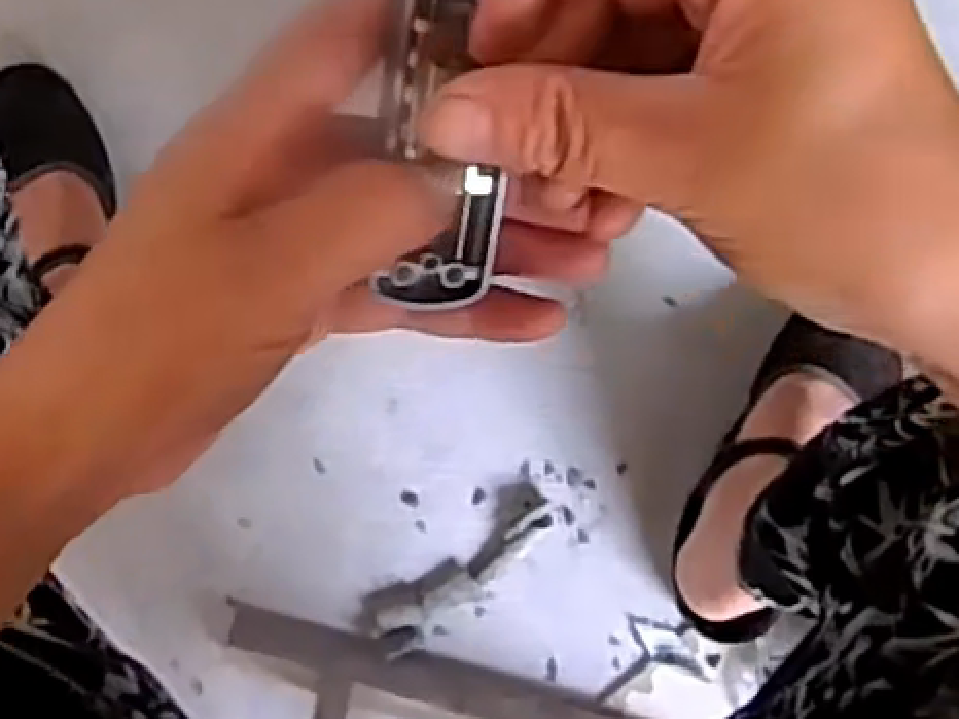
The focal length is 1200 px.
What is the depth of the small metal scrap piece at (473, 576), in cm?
80.5
